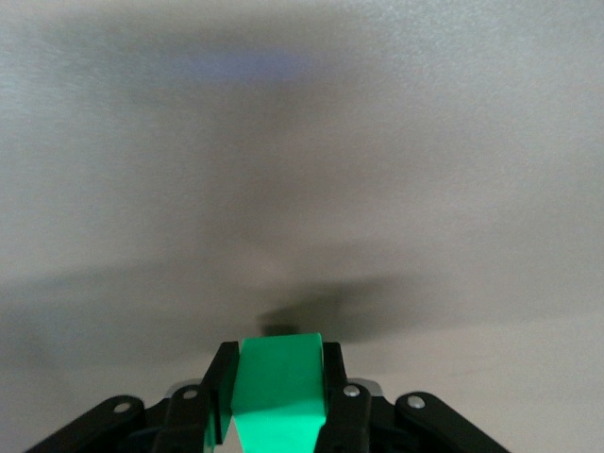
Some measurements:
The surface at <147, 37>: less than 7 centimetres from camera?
No.
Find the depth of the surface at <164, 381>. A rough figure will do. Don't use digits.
Nineteen centimetres.
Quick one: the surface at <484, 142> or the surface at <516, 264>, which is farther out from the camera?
The surface at <516, 264>.
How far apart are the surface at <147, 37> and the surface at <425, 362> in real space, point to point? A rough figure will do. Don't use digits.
Nineteen centimetres.
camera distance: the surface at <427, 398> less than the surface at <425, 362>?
Yes.
